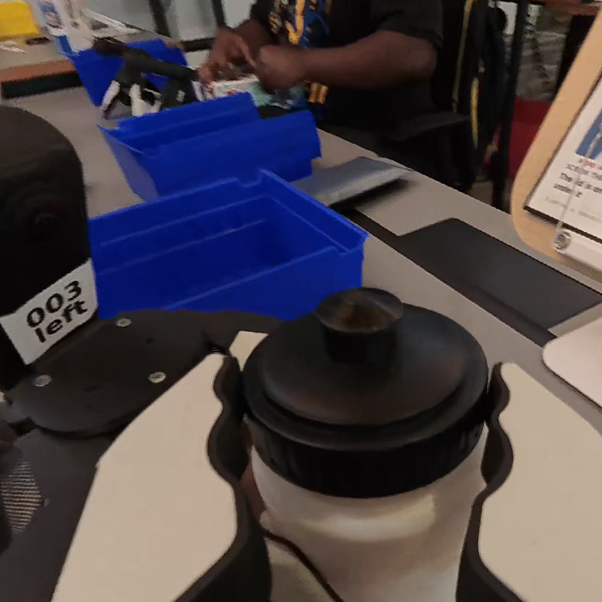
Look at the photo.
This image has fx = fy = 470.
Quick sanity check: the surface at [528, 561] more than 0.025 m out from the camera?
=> yep
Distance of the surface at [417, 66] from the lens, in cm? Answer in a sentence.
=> The surface at [417, 66] lies at roughly 115.4 cm from the camera.
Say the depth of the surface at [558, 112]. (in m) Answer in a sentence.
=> The z-distance from the camera to the surface at [558, 112] is 0.354 m.
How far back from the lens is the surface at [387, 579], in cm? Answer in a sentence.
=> In camera coordinates, the surface at [387, 579] has a depth of 11.6 cm.
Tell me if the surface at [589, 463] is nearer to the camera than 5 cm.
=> nope
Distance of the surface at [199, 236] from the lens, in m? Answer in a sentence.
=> The range from the camera to the surface at [199, 236] is 0.581 m.
